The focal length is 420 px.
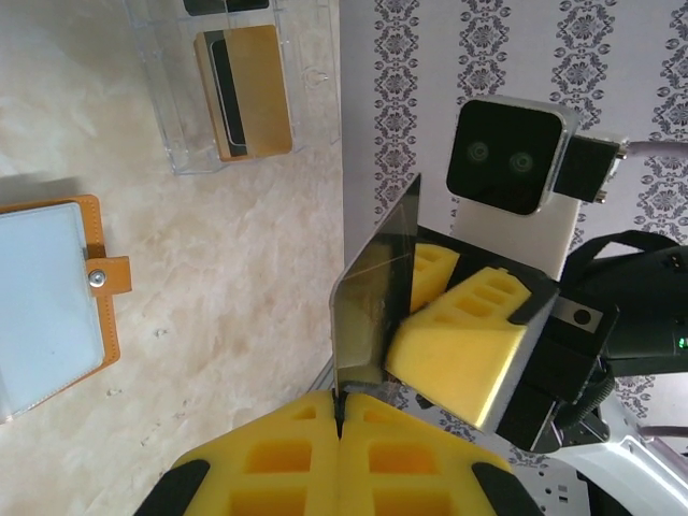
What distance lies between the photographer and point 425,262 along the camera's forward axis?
158mm

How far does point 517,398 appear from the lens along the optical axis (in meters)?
0.169

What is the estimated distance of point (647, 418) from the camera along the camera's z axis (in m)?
0.683

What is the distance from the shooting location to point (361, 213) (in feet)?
2.480

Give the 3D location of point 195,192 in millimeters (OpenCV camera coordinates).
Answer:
(-113, -55, 337)

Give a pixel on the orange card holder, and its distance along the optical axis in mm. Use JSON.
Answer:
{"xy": [109, 329], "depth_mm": 247}

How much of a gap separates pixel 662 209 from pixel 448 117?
335 millimetres

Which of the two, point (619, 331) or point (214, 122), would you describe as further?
point (214, 122)

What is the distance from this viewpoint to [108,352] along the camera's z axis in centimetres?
24.8

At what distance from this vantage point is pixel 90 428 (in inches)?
10.14

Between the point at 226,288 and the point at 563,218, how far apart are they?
297mm

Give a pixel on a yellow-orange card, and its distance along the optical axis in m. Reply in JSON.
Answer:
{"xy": [258, 92], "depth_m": 0.304}

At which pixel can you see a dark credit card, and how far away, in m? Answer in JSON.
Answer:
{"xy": [376, 301], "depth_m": 0.102}

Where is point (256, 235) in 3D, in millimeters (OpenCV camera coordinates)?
(-83, -26, 436)

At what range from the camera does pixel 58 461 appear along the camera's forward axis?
238 millimetres

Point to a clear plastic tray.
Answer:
[313, 65]

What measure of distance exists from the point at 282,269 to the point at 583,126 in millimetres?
489

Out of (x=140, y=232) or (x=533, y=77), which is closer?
(x=140, y=232)

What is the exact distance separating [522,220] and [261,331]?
340mm

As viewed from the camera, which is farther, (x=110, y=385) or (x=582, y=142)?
(x=110, y=385)

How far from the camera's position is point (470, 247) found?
182mm
